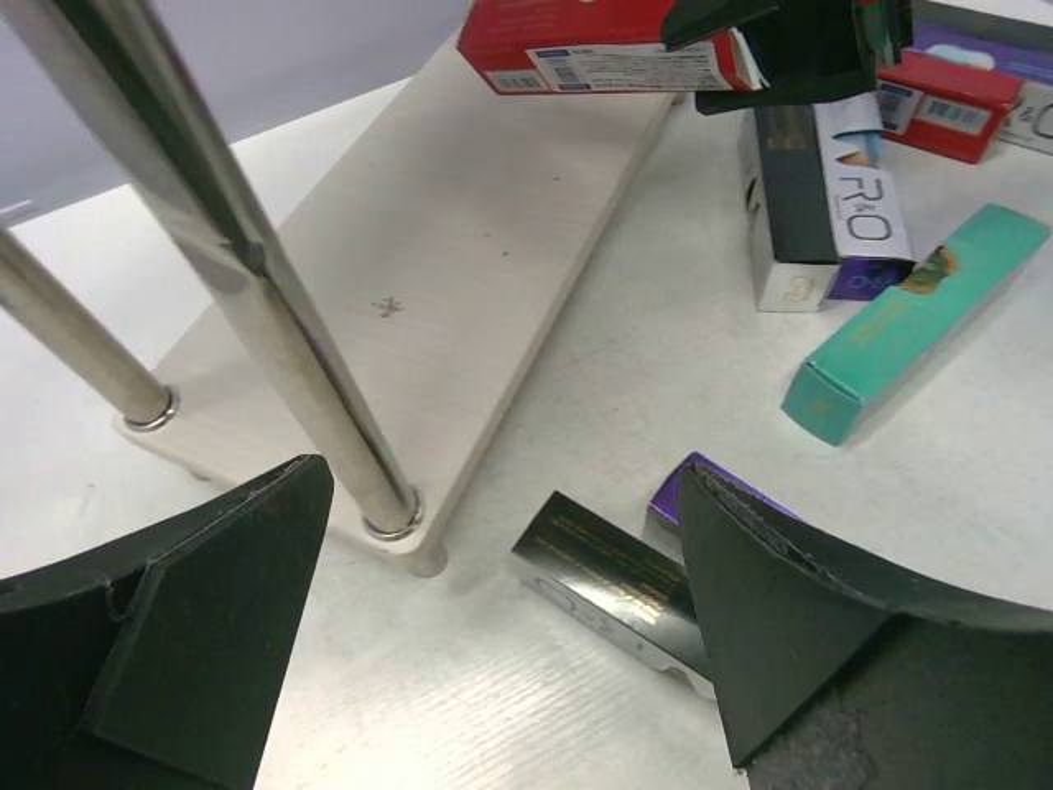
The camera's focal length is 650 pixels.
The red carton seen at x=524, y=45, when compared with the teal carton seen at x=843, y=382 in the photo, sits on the left.
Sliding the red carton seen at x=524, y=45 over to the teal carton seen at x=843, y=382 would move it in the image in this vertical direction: down.
